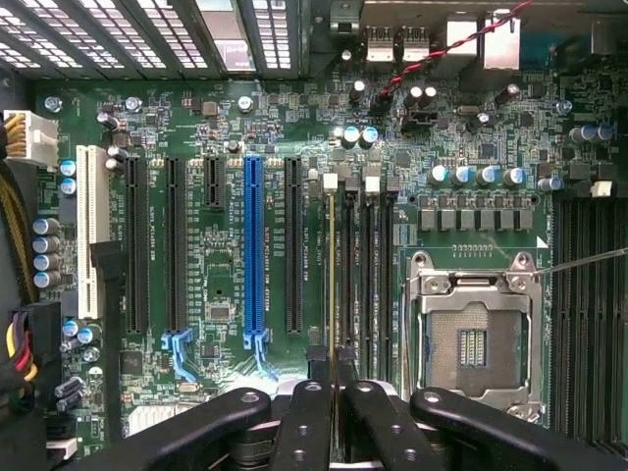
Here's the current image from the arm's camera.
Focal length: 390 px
How far does the camera sit from the open processor socket near column 474, row 338?
[A] 21 cm
[B] 35 cm
Answer:
A
Where along the depth axis is point column 327, row 147, counting from the camera?
[A] 21 cm
[B] 47 cm
[C] 31 cm
[D] 70 cm
Answer:
A
Distance of point column 440, row 259 from camera < 40 cm?
[A] Yes
[B] No
Answer:
A
How far off is the open processor socket near column 474, row 338 from point column 29, row 279?
[A] 24 cm
[B] 5 cm
[C] 11 cm
[D] 3 cm
Answer:
A
